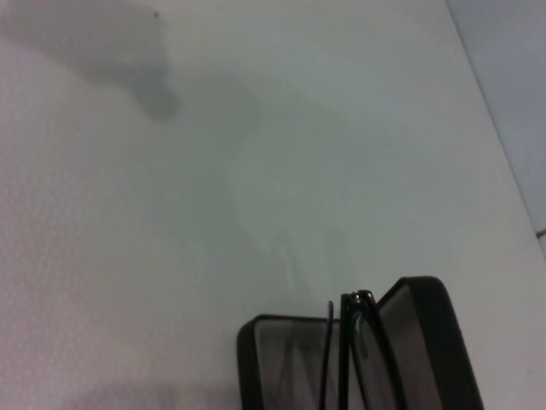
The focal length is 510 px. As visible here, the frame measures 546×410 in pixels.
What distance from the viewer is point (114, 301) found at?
19.3 centimetres

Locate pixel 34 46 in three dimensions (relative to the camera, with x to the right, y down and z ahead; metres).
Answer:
(-0.103, -0.067, 0.219)

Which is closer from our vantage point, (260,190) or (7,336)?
(7,336)

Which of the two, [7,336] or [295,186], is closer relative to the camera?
[7,336]

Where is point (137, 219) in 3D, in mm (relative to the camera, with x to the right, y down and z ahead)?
(-58, 5, 213)

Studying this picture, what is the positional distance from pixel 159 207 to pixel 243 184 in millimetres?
48

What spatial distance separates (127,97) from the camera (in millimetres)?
236

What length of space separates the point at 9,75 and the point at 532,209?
0.371 meters

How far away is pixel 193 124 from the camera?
9.93 inches

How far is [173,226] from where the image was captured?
0.726 ft

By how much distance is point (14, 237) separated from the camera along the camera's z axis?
7.16 inches

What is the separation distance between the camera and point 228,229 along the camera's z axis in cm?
23.7

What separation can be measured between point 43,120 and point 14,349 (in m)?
0.090

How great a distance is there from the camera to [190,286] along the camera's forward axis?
21.4 centimetres

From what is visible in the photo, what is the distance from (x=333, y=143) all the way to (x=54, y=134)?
15.9 cm

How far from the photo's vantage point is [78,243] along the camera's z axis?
194mm

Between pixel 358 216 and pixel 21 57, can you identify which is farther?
pixel 358 216

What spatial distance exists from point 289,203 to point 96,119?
10.1 centimetres

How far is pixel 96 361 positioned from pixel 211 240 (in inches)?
2.77

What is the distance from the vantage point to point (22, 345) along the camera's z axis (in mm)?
169

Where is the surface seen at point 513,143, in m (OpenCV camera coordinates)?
(0.191, -0.051, 0.424)
